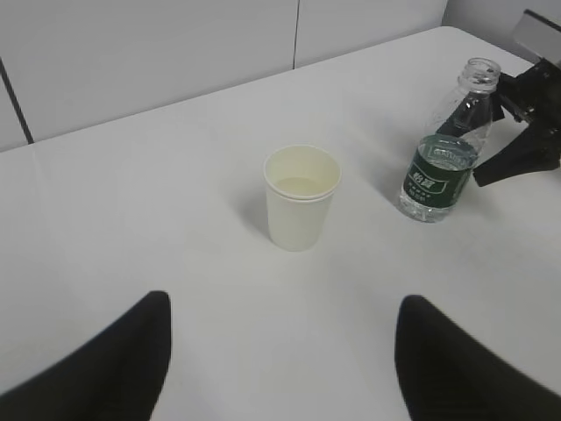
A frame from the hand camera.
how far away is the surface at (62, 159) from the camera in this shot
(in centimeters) The camera is 52 centimeters from the surface at (62, 159).
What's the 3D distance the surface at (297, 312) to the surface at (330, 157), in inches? My estimate is 6 inches.
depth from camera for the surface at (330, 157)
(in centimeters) It's about 42 centimeters away.
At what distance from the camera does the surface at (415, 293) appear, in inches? Approximately 16 inches.
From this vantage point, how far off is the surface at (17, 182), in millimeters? Looks like 482 millimeters.
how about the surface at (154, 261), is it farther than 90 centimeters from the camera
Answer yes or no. No
